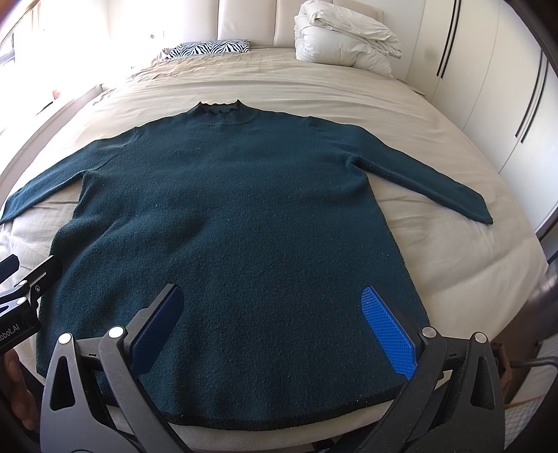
What's the distance from my viewpoint to the point at (283,321) in m? Digits only. 0.202
How far away does the point at (229,58) sit from the point where this was shot in m? Digits only. 1.000
what depth is the bed at (436,251) at
Report lengths in m. Digits only. 0.266
Give the depth of the sweater at (230,223) relative to the camera. Report lengths in m. Digits only. 0.275
Is the point at (316,84) at less than 0.3 m from the camera? No.
